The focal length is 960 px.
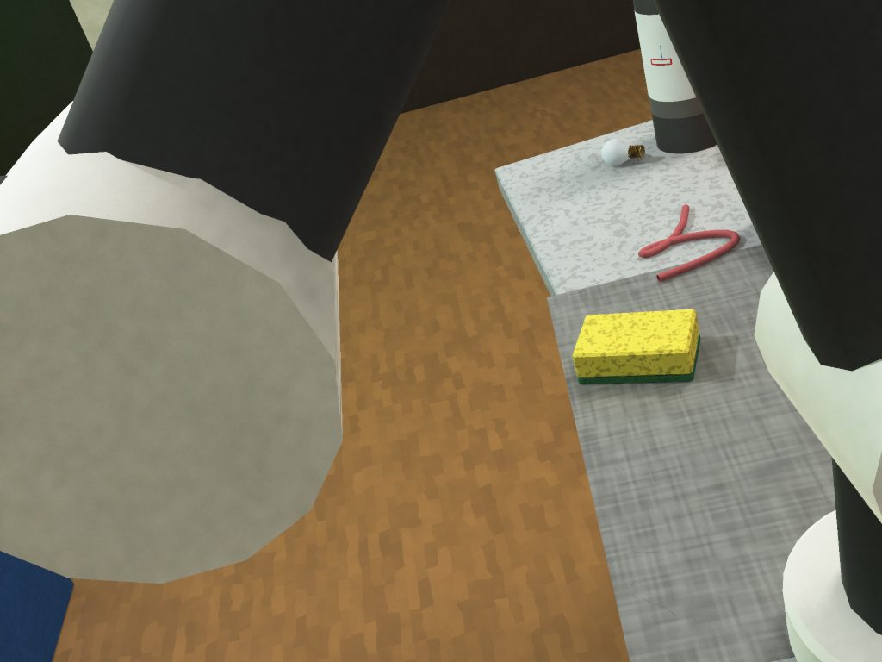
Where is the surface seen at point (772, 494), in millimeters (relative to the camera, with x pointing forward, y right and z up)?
(584, 201, -99)

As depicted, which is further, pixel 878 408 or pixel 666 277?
pixel 666 277

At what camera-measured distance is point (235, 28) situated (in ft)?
0.725

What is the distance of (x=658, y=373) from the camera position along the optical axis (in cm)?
69.9

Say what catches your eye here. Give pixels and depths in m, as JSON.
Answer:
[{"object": "bulb", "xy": [620, 152], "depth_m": 1.020}]

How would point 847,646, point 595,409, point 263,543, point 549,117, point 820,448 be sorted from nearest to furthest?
point 263,543, point 847,646, point 820,448, point 595,409, point 549,117

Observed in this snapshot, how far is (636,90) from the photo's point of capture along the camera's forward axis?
3269 millimetres

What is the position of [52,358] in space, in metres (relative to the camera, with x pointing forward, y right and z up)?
(0.214, -0.086, -0.006)

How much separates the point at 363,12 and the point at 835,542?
39.5cm

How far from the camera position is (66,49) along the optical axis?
11.858 feet

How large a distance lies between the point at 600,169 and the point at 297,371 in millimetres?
867

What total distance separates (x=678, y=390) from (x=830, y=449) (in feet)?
0.974

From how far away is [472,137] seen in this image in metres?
3.323

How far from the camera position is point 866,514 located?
41.1cm

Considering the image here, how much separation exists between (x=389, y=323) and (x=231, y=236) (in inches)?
85.92

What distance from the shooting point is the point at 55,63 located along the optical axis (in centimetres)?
364.1

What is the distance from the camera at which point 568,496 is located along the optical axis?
170.4 centimetres

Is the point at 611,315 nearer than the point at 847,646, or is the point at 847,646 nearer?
the point at 847,646
